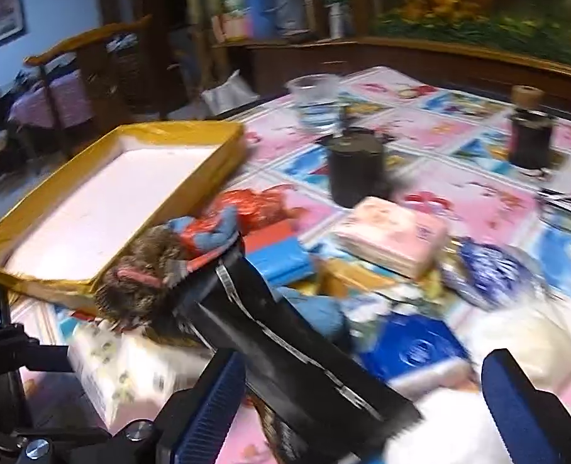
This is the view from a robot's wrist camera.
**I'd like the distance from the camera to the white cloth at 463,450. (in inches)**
5.5 in

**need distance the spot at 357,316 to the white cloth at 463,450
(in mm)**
102 mm

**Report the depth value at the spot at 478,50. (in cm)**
114.1 cm

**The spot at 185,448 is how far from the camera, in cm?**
7.4 cm

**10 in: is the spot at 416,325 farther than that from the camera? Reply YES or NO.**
NO

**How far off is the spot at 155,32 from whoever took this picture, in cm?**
336.1 cm

